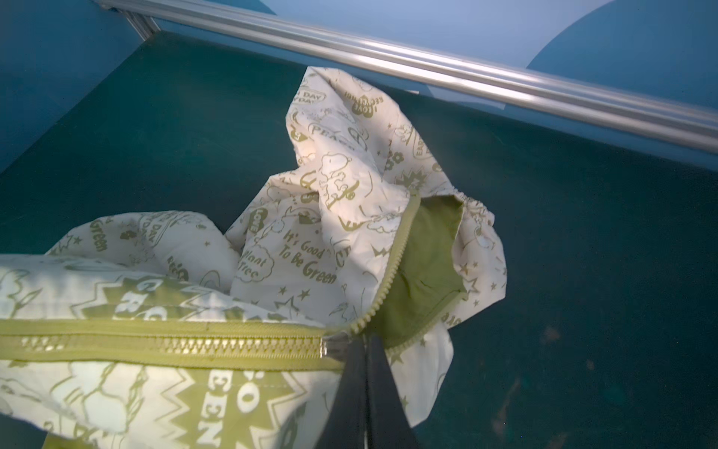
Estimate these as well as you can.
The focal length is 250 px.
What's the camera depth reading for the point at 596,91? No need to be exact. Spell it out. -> thirty-two centimetres
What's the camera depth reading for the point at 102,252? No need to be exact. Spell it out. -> twenty-eight centimetres
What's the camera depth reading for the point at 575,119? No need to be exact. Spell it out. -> thirty-two centimetres
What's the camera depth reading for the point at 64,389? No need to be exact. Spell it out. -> twelve centimetres
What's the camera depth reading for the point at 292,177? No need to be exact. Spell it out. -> thirty-two centimetres
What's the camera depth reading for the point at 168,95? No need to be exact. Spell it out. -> forty-eight centimetres
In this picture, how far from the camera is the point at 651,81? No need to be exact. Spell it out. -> thirty centimetres
